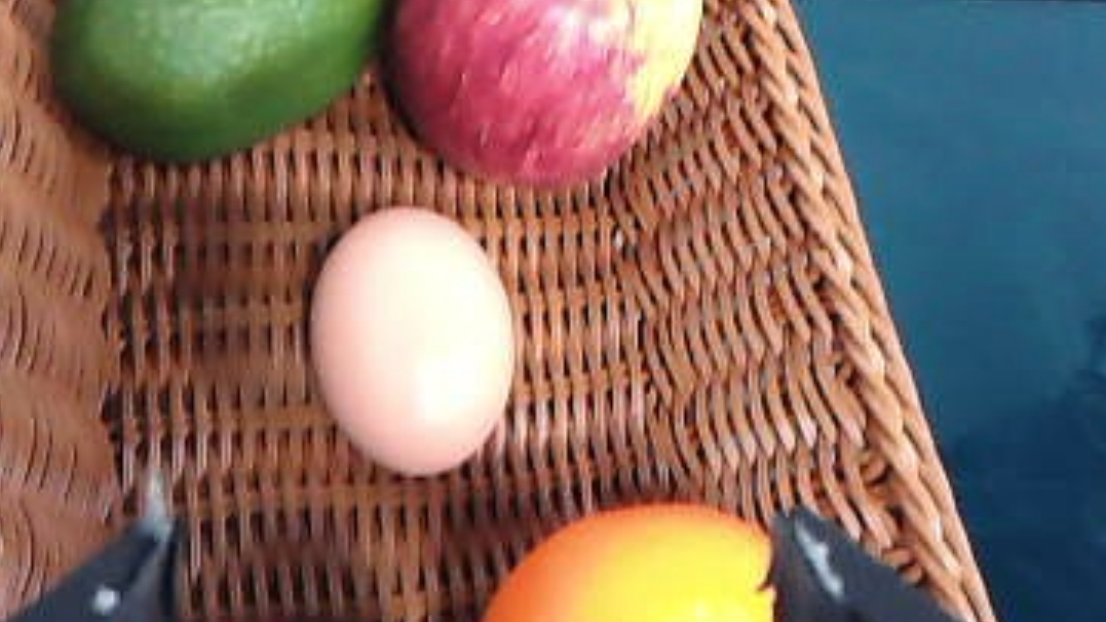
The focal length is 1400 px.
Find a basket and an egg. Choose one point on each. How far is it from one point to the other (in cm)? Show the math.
Basket: pixel (112, 300), depth: about 31.4 cm
Egg: pixel (411, 312), depth: about 29.2 cm
Difference across the image: about 6.8 cm
Depth difference = 31.4 - 29.2 = 2.2 cm
Straight-line distance = sqrt(difference across the image^2 + depth difference^2) = sqrt(6.8^2 + 2.2^2) = 7.1 cm
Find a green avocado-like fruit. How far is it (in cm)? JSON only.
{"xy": [226, 20], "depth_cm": 29.6}
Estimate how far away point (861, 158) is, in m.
0.406
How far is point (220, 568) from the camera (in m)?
0.295
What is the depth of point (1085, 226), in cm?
41.8
